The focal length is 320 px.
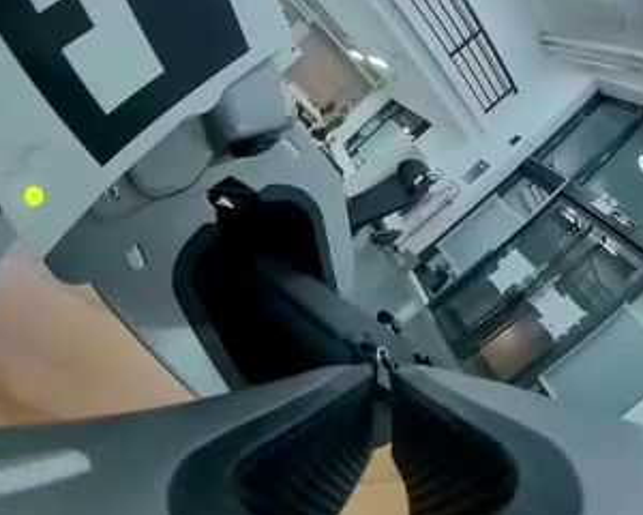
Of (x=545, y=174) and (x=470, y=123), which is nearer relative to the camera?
(x=545, y=174)

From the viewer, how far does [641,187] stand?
2546 mm

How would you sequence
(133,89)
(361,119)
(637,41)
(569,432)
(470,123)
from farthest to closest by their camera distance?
(361,119), (470,123), (637,41), (133,89), (569,432)

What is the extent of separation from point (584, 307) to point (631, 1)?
150.00 inches

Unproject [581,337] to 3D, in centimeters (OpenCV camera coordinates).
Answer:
(255.0, 90.7, 260.9)

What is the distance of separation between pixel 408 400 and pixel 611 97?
547.8 cm

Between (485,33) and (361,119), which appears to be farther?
(361,119)

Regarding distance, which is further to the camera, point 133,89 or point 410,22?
point 410,22

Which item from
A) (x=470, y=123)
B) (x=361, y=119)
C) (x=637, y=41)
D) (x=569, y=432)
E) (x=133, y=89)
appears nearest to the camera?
(x=569, y=432)

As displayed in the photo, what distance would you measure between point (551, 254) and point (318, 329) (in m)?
4.072

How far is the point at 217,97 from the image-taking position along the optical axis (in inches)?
3.71

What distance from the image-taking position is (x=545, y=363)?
279.5 cm

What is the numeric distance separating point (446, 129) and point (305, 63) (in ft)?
8.707

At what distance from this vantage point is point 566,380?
2570 mm

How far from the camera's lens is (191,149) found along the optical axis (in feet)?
0.374

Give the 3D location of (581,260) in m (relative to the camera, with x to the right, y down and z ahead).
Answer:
(2.851, 0.121, 2.893)

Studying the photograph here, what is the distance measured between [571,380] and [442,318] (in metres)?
1.767

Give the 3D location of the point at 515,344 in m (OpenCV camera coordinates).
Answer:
(2.072, 1.018, 3.138)

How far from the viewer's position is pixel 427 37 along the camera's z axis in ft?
11.866

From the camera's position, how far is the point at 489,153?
4149mm

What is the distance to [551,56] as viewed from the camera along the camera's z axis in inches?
145.13

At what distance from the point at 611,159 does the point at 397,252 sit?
10.712ft

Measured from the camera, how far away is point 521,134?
3829mm
